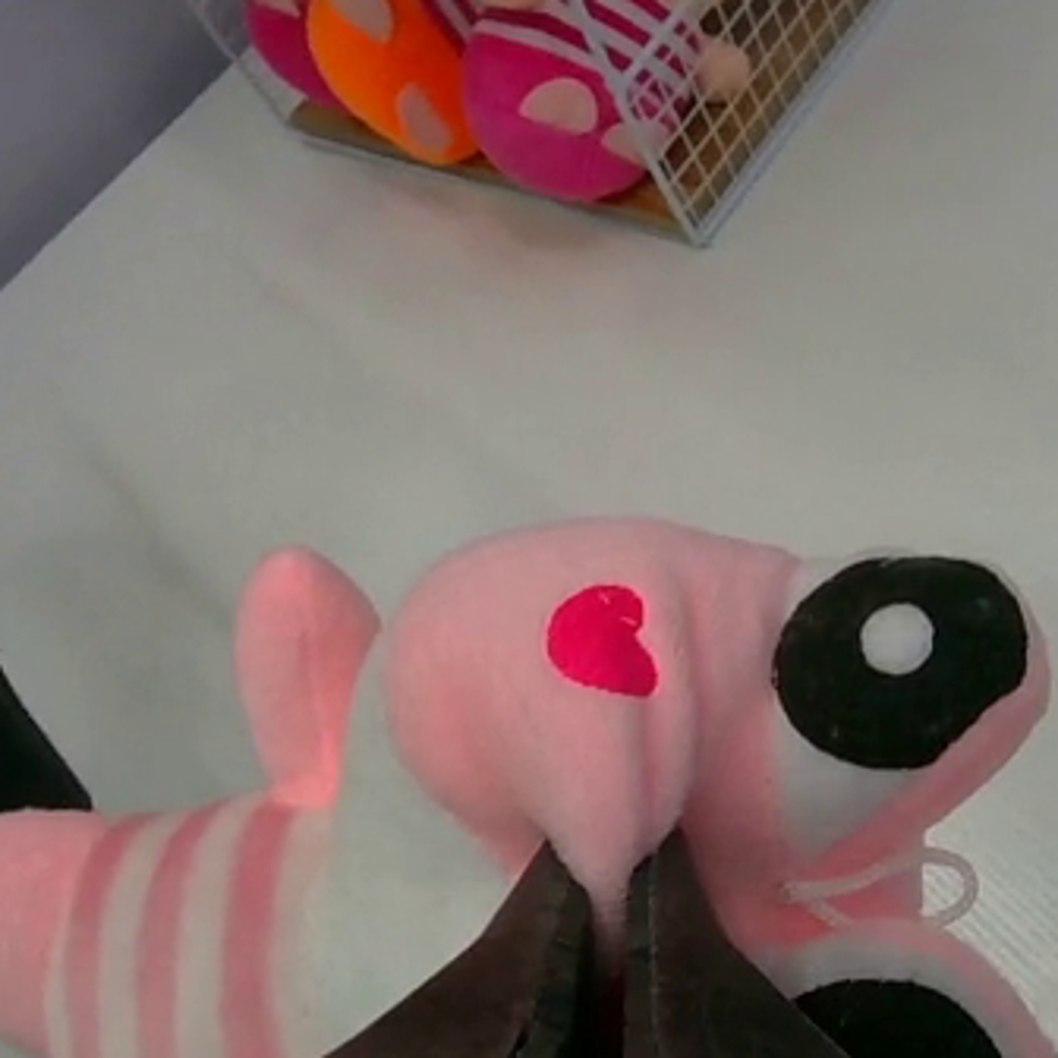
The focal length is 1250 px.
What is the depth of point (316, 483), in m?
0.543
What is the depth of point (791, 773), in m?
0.144
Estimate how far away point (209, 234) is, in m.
0.670
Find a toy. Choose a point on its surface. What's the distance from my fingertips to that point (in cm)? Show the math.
Where the fingertips would meet: pixel (620, 857), depth ≈ 14.9 cm
Toy: pixel (549, 121), depth ≈ 47.2 cm
Ahead = object depth − fingertip depth = 47.2 − 14.9 = 32.3 cm
Right of the fingertips ≈ -3.8 cm
Down from the fingertips ≈ -23.8 cm
Distance = √(ahead² + right² + down²) = √(32.3² + (-3.8)² + (-23.8)²) = 40.3 cm
